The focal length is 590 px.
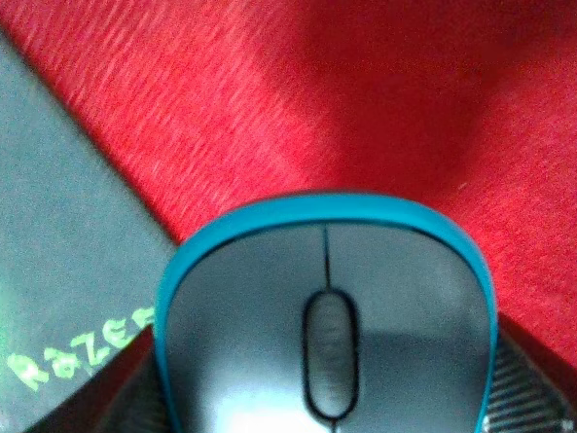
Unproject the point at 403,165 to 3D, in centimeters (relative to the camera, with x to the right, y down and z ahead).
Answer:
(3.6, -1.6, 18.5)

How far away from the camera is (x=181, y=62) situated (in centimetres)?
16.8

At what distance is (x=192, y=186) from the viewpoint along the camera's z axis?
0.627 ft

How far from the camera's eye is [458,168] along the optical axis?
0.185 metres

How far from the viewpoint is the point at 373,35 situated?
0.532ft

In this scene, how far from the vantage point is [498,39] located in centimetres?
16.2

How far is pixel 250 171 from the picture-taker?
0.188 meters

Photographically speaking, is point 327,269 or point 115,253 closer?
point 327,269

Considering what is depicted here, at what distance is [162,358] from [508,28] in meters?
0.126

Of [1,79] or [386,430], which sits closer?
[386,430]

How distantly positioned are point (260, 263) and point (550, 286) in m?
0.155

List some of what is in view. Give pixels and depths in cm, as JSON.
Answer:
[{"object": "mouse", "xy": [325, 321], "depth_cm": 9.1}]

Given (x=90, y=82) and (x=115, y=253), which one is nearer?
(x=90, y=82)

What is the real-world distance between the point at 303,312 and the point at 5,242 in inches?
5.76

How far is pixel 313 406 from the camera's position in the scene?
9.1 centimetres

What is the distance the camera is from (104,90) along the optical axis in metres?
0.173

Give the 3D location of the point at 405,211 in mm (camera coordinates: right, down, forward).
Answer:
(19, -1, 96)
